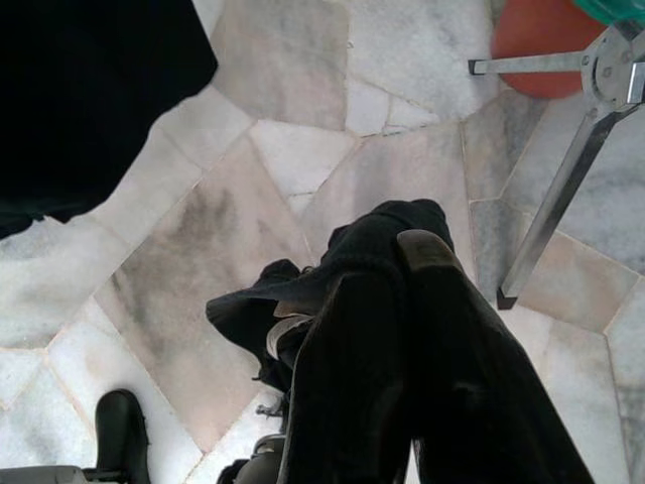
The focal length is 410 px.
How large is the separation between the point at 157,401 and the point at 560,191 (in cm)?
65.2

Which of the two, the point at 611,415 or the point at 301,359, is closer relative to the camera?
the point at 301,359

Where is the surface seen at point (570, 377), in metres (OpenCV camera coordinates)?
(0.397, 0.226, 0.650)

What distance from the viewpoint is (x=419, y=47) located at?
2.399ft

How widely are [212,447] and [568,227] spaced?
0.682m

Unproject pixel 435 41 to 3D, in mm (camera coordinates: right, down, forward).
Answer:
(203, -351, 732)

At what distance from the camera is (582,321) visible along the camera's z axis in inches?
26.04

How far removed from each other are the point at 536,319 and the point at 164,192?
0.656 m

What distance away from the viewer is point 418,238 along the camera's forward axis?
8.6cm

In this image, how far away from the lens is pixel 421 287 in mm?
72

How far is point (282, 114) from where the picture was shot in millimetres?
716

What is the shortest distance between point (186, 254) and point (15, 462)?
0.412 metres

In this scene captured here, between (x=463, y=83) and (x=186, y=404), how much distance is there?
2.343 ft

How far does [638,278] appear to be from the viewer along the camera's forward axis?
0.670 meters

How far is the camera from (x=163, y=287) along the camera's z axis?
67.1 centimetres

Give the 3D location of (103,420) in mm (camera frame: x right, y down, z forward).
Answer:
(-332, 279, 611)

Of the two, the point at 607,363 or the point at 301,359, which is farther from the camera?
the point at 607,363

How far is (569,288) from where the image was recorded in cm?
66.8

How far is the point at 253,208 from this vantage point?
690 mm

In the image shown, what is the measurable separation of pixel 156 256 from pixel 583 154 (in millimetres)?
623
